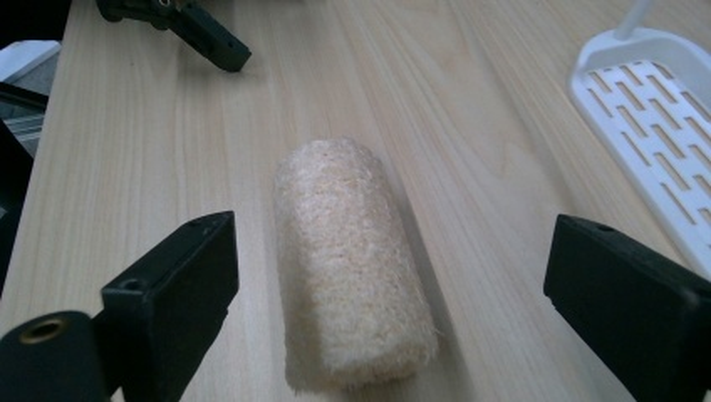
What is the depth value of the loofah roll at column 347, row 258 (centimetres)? approx. 11.2 centimetres
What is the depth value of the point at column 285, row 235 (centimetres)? approx. 12.6 centimetres
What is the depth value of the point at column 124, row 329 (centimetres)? approx. 5.8 centimetres
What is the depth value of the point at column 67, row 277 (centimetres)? approx. 16.8 centimetres
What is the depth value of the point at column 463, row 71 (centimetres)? approx. 21.4 centimetres
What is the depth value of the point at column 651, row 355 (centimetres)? approx. 6.4 centimetres
